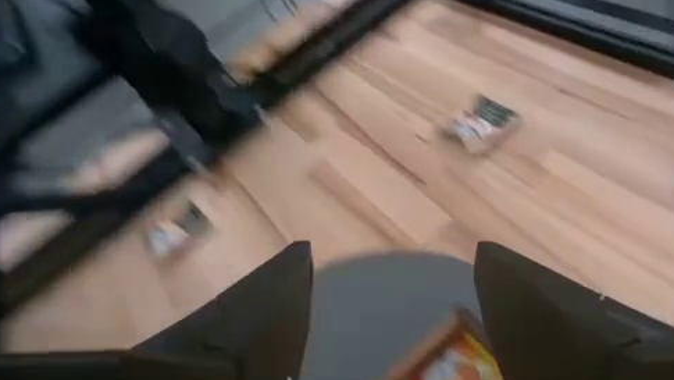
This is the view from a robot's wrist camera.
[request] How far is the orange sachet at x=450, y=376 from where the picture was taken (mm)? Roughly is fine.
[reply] 300 mm
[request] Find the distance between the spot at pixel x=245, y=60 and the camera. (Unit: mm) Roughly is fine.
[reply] 699 mm
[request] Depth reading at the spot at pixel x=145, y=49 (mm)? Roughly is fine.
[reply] 493 mm
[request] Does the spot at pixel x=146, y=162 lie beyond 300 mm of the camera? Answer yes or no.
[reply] yes
